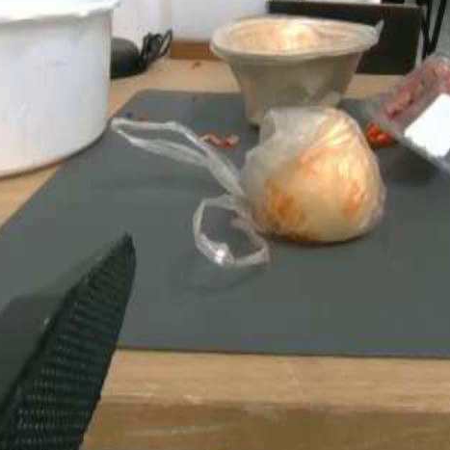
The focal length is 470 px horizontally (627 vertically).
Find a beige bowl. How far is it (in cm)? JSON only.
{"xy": [288, 60], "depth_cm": 39.2}
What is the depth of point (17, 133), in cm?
33.8
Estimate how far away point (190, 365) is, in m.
0.199
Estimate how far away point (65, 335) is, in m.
0.083
